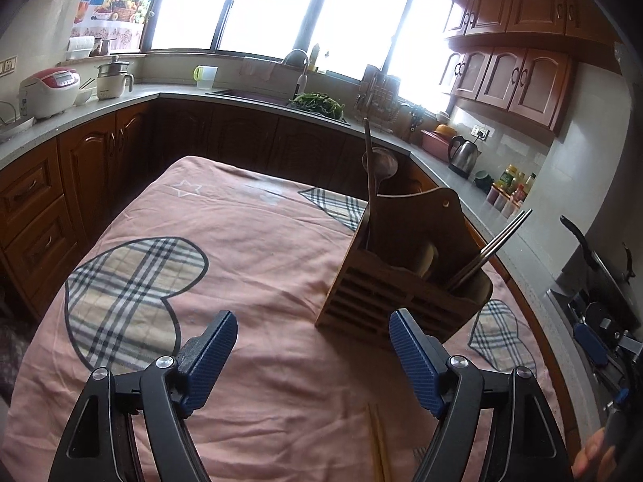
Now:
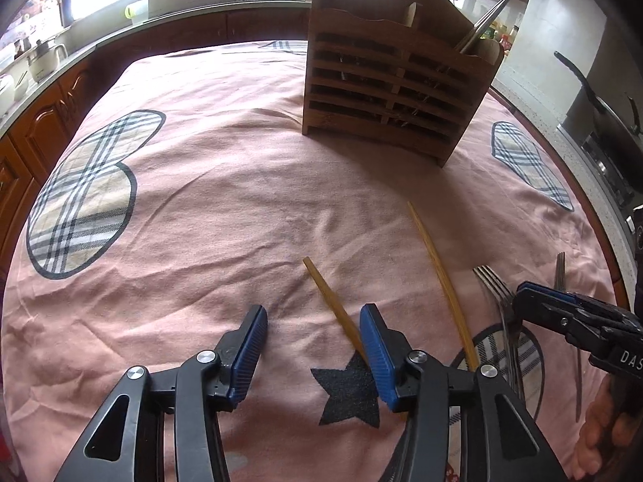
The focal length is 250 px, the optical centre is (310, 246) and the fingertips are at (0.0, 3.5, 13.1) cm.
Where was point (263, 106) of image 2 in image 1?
[290, 289]
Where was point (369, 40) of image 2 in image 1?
[384, 282]
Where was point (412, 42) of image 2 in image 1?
[417, 289]
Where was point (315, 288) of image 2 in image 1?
[298, 449]
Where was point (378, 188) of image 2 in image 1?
[357, 387]
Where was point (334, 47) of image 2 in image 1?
[357, 280]
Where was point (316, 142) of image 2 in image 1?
[323, 338]
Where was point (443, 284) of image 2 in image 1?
[382, 460]
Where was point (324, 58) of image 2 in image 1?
[347, 286]
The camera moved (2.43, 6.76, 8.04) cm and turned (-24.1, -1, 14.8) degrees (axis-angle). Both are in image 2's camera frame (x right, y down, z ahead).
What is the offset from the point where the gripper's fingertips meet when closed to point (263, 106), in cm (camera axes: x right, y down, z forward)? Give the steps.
Match in image 1: (290, 289)
Lens distortion: too large to triangulate
Depth by eye ≈ 21.7 cm
Right of the camera ≈ -4.7 cm
Down from the camera ≈ -13.9 cm
From the fingertips = (right, down, depth) - fingertips = (-4.7, -13.9, 21.7) - (0.0, 3.5, 13.1) = (-4.7, -17.4, 8.6) cm
Between the fingers? no
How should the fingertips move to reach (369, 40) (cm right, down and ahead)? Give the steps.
Match in image 1: (384, 282)
Lens distortion: too large to triangulate
Depth by eye ≈ 12.7 cm
Right of the camera ≈ 4.1 cm
Down from the camera ≈ -14.4 cm
From the fingertips = (right, down, depth) - fingertips = (4.1, -14.4, 12.7) - (0.0, 3.5, 13.1) = (4.1, -17.9, -0.4) cm
Between the fingers? no
